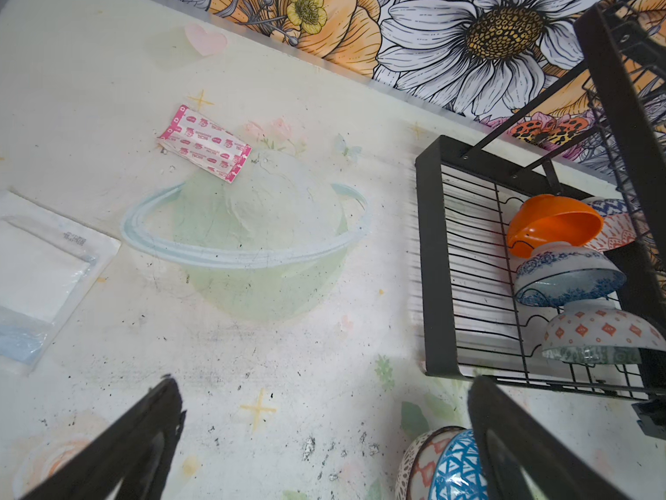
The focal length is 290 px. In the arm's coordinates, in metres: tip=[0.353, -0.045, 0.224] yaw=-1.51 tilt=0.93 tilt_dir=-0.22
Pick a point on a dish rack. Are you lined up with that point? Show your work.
Dish rack: at (640, 126)
Going straight down, the gripper lands at: (243, 378)
Gap right in the image ≈ 0.212 m
Gap up in the image ≈ 0.142 m
Image right, in the arm's axes = (cos(yaw), sin(yaw)) = (cos(-1.51), sin(-1.51)) = (0.061, -0.998)
Image up, in the arm's axes = (-sin(yaw), cos(yaw)) = (0.998, 0.061)
Move = gap right × image right + gap up × image up = 0.212 × (0.061, -0.998) + 0.142 × (0.998, 0.061) = (0.155, -0.203) m
New position = tip + move = (0.353, -0.045) + (0.155, -0.203) = (0.508, -0.248) m
Distance to move = √(0.155² + (-0.203)²) = 0.255 m
Lined up (within 0.02 m)? 0.255 ≥ 0.02, so no
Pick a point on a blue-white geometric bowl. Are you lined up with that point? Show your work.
Blue-white geometric bowl: at (568, 273)
Going straight down, the gripper lands at: (243, 378)
Gap right in the image ≈ 0.361 m
Gap up in the image ≈ 0.101 m
Image right, in the arm's axes = (cos(yaw), sin(yaw)) = (cos(-1.51), sin(-1.51)) = (0.061, -0.998)
Image up, in the arm's axes = (-sin(yaw), cos(yaw)) = (0.998, 0.061)
Move = gap right × image right + gap up × image up = 0.361 × (0.061, -0.998) + 0.101 × (0.998, 0.061) = (0.123, -0.354) m
New position = tip + move = (0.353, -0.045) + (0.123, -0.354) = (0.476, -0.399) m
Distance to move = √(0.123² + (-0.354)²) = 0.375 m
Lined up (within 0.02 m)? 0.375 ≥ 0.02, so no
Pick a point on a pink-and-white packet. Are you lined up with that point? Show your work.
Pink-and-white packet: at (193, 137)
Going straight down, the gripper lands at: (243, 378)
Gap right in the image ≈ -0.081 m
Gap up in the image ≈ 0.234 m
Image right, in the arm's axes = (cos(yaw), sin(yaw)) = (cos(-1.51), sin(-1.51)) = (0.061, -0.998)
Image up, in the arm's axes = (-sin(yaw), cos(yaw)) = (0.998, 0.061)
Move = gap right × image right + gap up × image up = -0.081 × (0.061, -0.998) + 0.234 × (0.998, 0.061) = (0.229, 0.095) m
New position = tip + move = (0.353, -0.045) + (0.229, 0.095) = (0.582, 0.050) m
Distance to move = √(0.229² + 0.095²) = 0.248 m
Lined up (within 0.02 m)? 0.248 ≥ 0.02, so no
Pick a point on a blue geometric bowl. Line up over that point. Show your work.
Blue geometric bowl: at (460, 482)
Going straight down, the gripper lands at: (243, 378)
Gap right in the image ≈ 0.160 m
Gap up in the image ≈ -0.069 m
Image right, in the arm's axes = (cos(yaw), sin(yaw)) = (cos(-1.51), sin(-1.51)) = (0.061, -0.998)
Image up, in the arm's axes = (-sin(yaw), cos(yaw)) = (0.998, 0.061)
Move = gap right × image right + gap up × image up = 0.160 × (0.061, -0.998) + (-0.069) × (0.998, 0.061) = (-0.059, -0.164) m
New position = tip + move = (0.353, -0.045) + (-0.059, -0.164) = (0.294, -0.209) m
Distance to move = √((-0.059)² + (-0.164)²) = 0.174 m
Lined up already (within 0.02 m)? 0.174 ≥ 0.02, so no
